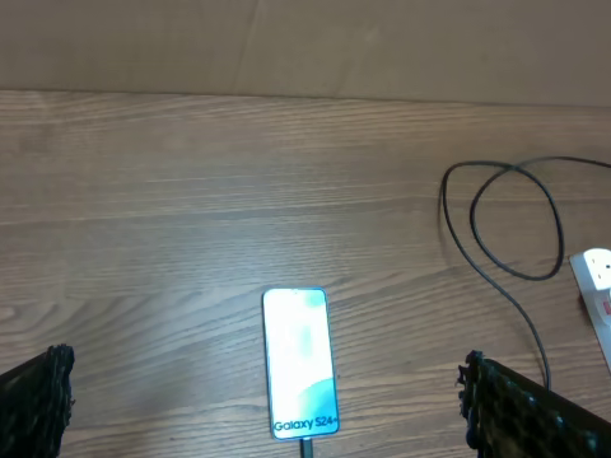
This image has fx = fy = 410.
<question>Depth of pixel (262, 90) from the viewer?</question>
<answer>55.0 cm</answer>
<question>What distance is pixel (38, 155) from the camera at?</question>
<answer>44.2 cm</answer>
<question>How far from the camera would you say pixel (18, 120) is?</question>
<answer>44.6 cm</answer>
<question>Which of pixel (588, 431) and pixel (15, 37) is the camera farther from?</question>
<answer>Pixel (15, 37)</answer>
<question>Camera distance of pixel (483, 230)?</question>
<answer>60.5 cm</answer>
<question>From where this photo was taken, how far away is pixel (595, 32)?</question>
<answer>57.0 cm</answer>
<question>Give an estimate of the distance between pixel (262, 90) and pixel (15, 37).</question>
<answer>28.3 cm</answer>
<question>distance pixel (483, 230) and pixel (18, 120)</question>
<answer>61.3 cm</answer>
